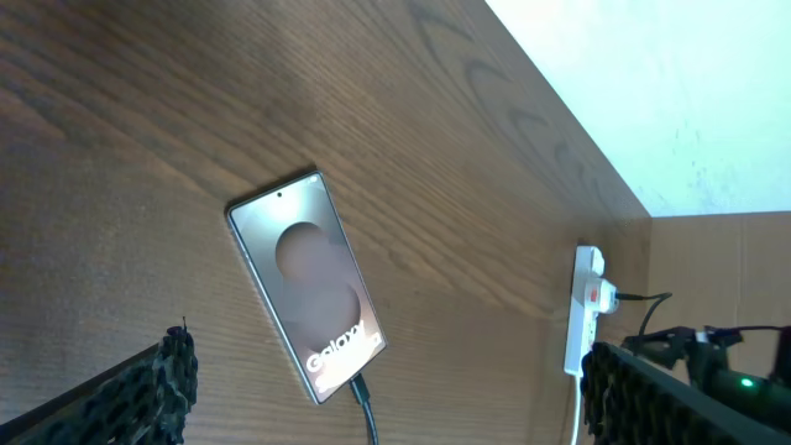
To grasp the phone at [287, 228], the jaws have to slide left.
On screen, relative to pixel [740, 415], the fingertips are higher.
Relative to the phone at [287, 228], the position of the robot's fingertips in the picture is lower.
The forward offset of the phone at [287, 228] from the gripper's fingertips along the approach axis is 18 centimeters.
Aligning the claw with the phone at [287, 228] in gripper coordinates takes 8 centimeters to the left and 6 centimeters down.
